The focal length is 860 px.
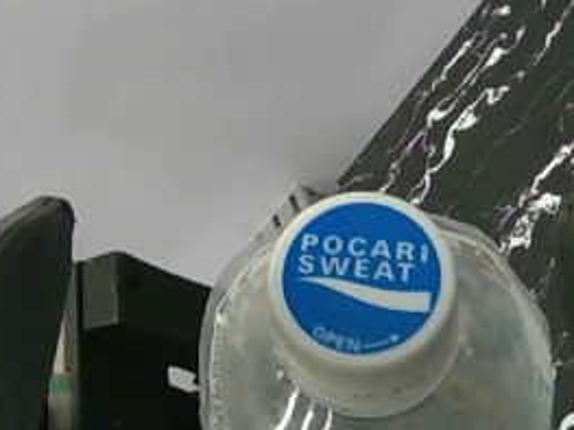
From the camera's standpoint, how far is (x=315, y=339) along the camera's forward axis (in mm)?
131

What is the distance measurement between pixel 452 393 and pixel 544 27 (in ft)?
1.936

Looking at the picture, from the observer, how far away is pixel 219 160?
865mm

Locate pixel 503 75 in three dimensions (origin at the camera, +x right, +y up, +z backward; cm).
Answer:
(18.1, 11.7, -69.8)

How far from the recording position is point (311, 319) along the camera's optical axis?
132 millimetres

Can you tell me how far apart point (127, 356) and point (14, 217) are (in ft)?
0.417

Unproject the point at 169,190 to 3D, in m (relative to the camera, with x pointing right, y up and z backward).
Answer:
(-0.118, 0.026, -0.876)

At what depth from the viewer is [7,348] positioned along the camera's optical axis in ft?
0.397

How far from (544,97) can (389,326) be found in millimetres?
555

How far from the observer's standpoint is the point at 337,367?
0.132 m

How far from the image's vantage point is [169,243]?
2.999 feet

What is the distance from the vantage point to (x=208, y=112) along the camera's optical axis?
32.81 inches

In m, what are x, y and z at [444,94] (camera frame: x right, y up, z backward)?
(0.141, 0.108, -0.756)

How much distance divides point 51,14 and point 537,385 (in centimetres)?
67.8

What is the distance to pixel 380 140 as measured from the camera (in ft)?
2.668

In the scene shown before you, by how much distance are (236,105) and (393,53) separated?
16.3 cm

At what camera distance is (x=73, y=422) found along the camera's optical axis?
0.749 ft
